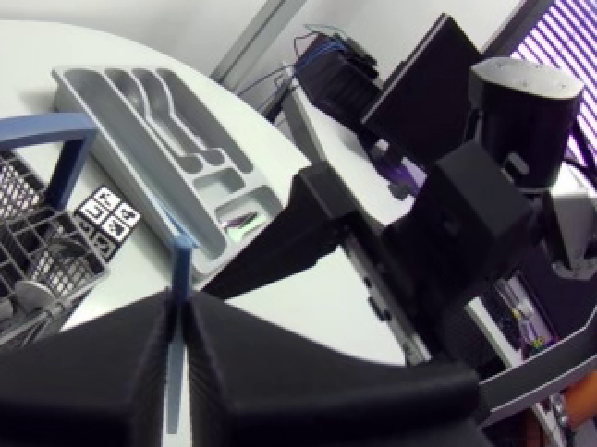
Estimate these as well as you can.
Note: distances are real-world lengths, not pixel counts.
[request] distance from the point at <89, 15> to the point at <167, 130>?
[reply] About 14.7 in
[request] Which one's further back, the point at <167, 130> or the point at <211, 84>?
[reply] The point at <211, 84>
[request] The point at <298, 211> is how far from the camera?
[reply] About 8.1 in
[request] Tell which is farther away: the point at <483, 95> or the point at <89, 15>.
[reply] The point at <89, 15>
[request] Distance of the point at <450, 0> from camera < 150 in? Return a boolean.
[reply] True
